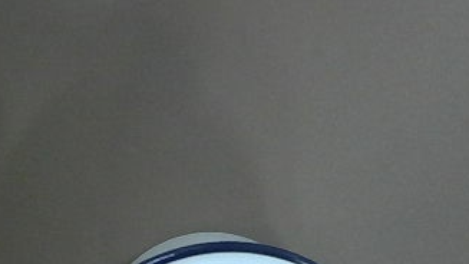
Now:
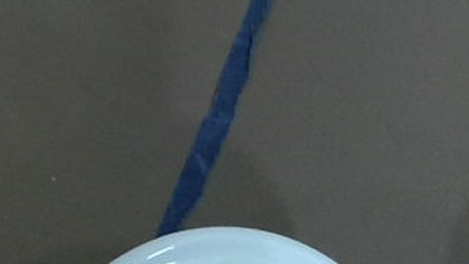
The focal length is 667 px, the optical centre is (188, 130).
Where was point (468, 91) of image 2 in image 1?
[13, 70]
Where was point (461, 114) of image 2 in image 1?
[7, 88]
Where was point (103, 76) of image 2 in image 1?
out of view
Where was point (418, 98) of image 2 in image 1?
out of view
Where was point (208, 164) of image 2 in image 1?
out of view
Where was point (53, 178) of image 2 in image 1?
out of view
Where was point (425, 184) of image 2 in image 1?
out of view
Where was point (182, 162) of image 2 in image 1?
out of view
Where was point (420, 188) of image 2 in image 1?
out of view
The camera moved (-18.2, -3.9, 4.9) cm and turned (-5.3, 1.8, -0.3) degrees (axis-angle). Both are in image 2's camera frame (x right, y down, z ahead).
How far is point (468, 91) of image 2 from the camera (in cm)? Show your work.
Same point in image 1: (13, 70)
Lens distortion: small
Without the rotation = (13, 70) rotated by (5.3, -1.8, 0.3) degrees = (-12, 5)
Disparity in x = -12 - 468 = -480 px
Pixels from centre = -12 - 188 = -200 px
Depth = (focal length * move right - pixels from centre * move ahead) / disparity = (667 * (-18.2) - (-200) * 4.9) / (-480) = (-12139.4 - (-980)) / (-480) = -11159.4 / (-480) = 23.2 cm
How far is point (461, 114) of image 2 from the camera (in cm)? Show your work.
Same point in image 1: (7, 88)
Lens distortion: small
Without the rotation = (7, 88) rotated by (5.3, -1.8, 0.3) degrees = (-17, 24)
Disparity in x = -17 - 461 = -478 px
Pixels from centre = -17 - 188 = -205 px
Depth = (focal length * move right - pixels from centre * move ahead) / disparity = (667 * (-18.2) - (-205) * 4.9) / (-478) = (-12139.4 - (-1004.5)) / (-478) = -11134.9 / (-478) = 23.3 cm
